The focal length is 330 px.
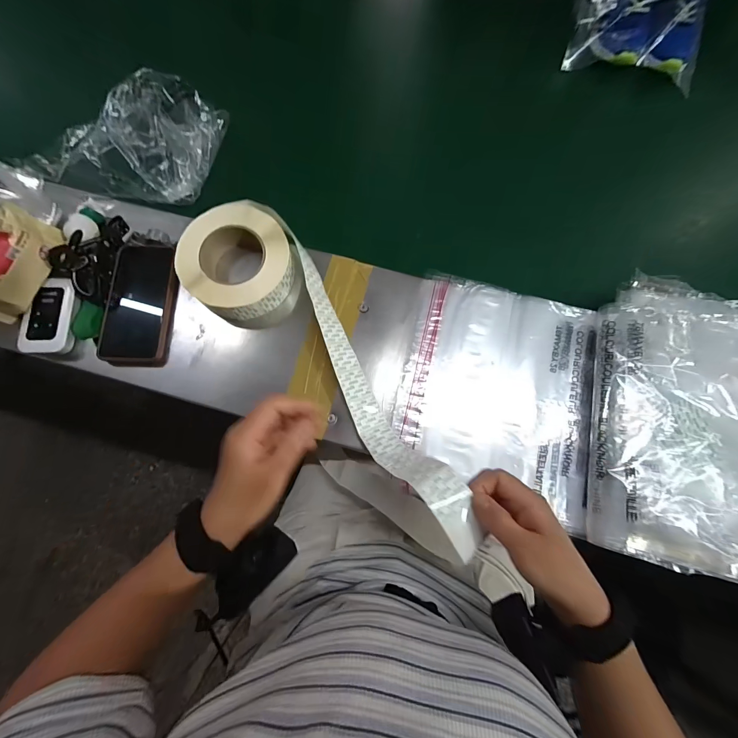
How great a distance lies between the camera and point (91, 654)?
0.24m

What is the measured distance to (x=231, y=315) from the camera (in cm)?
40.6

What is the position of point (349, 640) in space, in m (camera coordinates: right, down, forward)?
(-0.013, 0.177, 0.214)

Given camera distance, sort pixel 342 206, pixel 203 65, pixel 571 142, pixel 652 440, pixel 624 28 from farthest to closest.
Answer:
pixel 342 206, pixel 203 65, pixel 571 142, pixel 624 28, pixel 652 440

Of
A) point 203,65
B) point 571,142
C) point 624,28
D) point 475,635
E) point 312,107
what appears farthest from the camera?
point 312,107

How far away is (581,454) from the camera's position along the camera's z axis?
0.39m

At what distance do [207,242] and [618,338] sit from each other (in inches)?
20.25

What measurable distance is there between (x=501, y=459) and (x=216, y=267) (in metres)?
0.44

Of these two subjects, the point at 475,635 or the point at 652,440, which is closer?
the point at 475,635

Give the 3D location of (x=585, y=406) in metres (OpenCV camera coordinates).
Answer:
(0.264, 0.046, 0.399)

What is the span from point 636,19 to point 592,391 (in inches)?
23.50

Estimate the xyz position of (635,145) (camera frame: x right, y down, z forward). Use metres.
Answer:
(0.534, -0.448, 0.658)

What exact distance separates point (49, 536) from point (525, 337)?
1.44 m

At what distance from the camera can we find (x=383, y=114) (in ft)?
3.39

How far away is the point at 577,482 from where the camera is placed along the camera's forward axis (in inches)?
15.05

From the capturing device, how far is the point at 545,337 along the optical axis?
420 millimetres

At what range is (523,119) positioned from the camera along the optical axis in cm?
83.9

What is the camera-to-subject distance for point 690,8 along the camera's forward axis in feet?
1.63

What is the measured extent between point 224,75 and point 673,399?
120.7cm

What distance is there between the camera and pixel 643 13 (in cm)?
50.5

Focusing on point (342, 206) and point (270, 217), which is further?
point (342, 206)

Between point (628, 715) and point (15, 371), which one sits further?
point (15, 371)

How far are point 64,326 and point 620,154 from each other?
1021 mm
